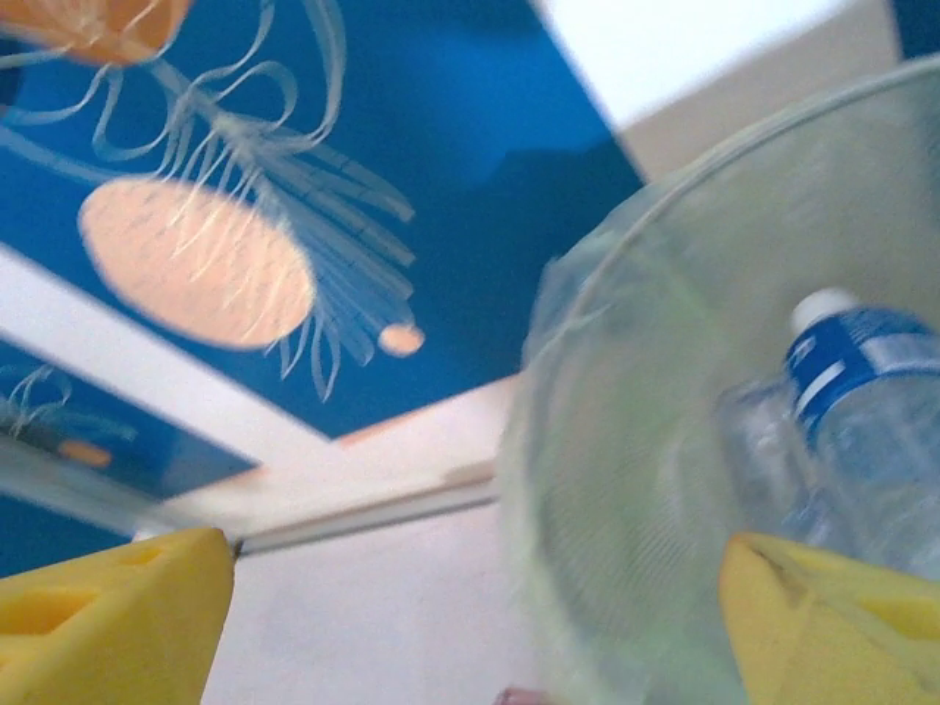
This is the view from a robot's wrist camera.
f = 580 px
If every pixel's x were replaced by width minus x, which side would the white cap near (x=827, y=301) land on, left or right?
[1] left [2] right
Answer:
1
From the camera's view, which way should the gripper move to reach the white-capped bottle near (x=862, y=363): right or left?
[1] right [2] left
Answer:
1
